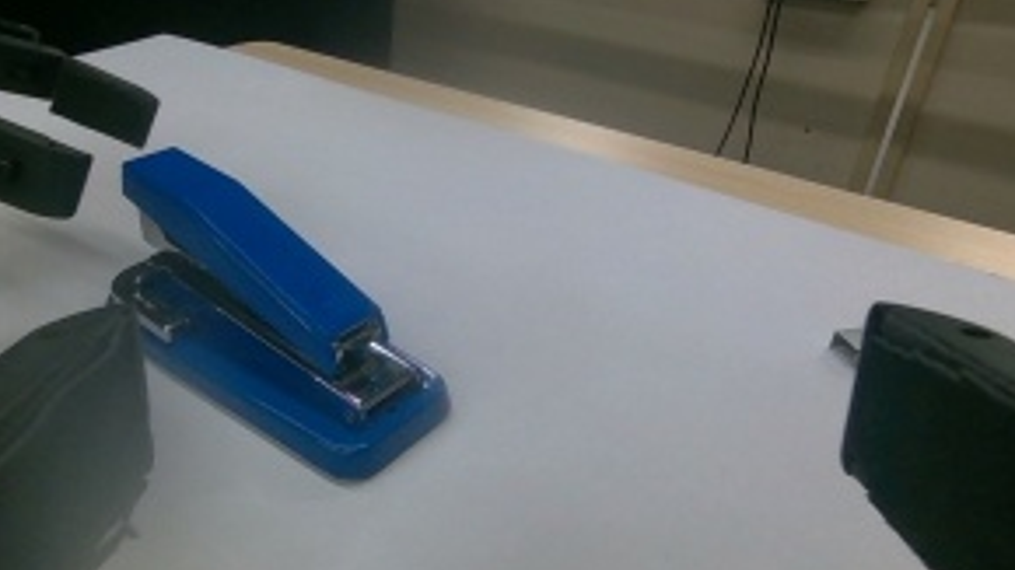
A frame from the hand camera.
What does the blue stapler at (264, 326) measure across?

5.7 centimeters

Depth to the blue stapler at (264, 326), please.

Roughly 24.6 centimeters.

